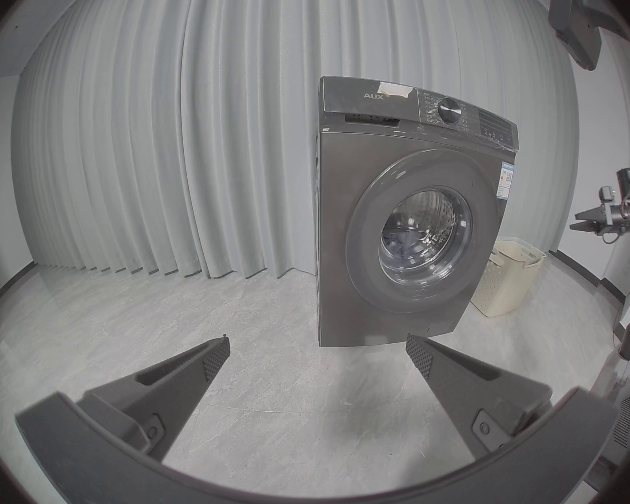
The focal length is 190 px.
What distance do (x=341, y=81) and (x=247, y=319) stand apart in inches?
36.00

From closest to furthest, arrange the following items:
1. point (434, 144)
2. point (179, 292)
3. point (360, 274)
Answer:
point (434, 144) < point (360, 274) < point (179, 292)

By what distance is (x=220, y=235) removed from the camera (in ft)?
3.324

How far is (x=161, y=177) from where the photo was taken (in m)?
0.776

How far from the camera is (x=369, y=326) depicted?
0.620 metres

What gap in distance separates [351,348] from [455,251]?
1.679 ft

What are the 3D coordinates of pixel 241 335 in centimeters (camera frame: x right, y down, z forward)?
(-31.0, 35.7, 73.5)

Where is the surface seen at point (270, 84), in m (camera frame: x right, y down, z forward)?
(-0.200, -0.752, 0.654)

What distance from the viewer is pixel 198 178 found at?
0.813 m

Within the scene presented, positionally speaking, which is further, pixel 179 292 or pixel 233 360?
pixel 179 292

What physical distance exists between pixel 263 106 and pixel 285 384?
1103mm

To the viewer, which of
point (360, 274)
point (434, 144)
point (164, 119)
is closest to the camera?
point (434, 144)

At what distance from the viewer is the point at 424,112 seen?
0.314m

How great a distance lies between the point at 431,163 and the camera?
37.9 cm

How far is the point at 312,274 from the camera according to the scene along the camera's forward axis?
1.118 m

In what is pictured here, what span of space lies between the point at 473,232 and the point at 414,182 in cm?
27.5

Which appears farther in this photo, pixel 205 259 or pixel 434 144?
pixel 205 259

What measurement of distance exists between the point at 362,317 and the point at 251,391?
0.446m

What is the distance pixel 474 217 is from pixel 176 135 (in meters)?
1.267

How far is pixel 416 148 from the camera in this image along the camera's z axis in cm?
36.0

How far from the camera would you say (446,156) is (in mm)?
366

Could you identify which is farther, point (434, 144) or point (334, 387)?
point (334, 387)

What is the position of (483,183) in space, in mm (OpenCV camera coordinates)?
(466, -184, 393)
